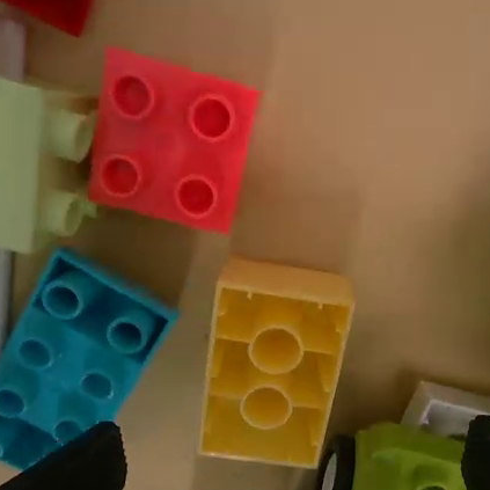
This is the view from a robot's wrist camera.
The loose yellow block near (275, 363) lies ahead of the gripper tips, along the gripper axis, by 0.022 m.
